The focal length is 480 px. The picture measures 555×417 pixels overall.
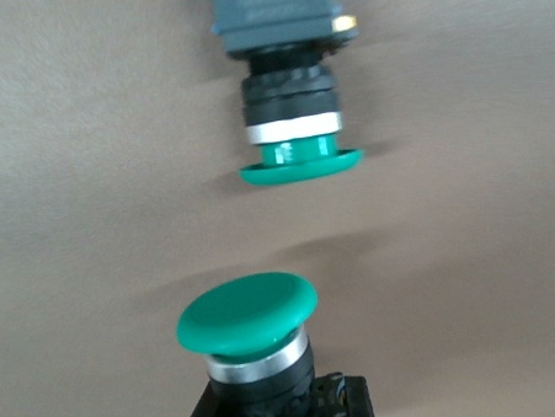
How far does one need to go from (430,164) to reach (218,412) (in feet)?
0.353

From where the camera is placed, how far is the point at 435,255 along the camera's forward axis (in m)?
0.174

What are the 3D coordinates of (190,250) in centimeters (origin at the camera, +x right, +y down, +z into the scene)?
(-3.1, 1.5, 17.6)

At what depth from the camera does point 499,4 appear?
5.99 inches

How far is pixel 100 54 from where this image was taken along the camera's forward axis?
0.159 m

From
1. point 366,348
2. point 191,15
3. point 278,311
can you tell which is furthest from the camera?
point 366,348

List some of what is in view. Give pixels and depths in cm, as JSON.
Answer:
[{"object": "green button", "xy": [250, 348], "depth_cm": 12.0}]

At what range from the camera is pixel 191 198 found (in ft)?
0.561

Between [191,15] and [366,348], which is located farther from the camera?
[366,348]

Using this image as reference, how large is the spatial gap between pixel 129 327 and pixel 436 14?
0.156 m

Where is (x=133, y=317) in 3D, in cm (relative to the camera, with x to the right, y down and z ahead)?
(-5.4, 4.1, 18.3)

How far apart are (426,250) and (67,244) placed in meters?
0.130

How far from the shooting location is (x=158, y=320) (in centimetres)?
18.3

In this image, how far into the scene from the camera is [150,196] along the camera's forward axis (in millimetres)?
171

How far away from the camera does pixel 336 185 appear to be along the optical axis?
169mm

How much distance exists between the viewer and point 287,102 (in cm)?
13.6

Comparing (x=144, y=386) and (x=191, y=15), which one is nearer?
(x=191, y=15)
